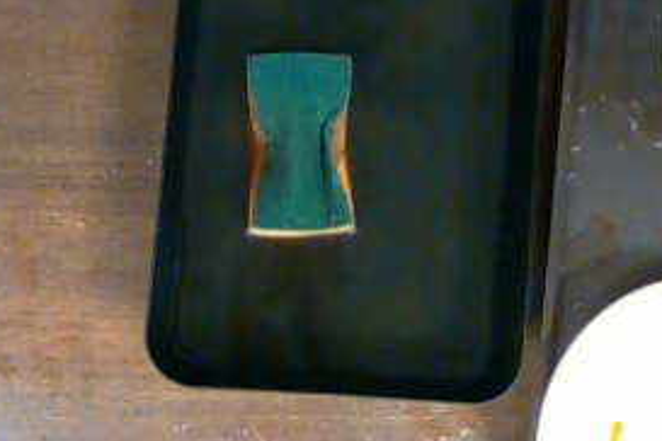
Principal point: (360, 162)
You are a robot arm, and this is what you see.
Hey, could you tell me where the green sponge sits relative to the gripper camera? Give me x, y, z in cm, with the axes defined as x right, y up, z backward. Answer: (-3.2, 4.0, -40.6)
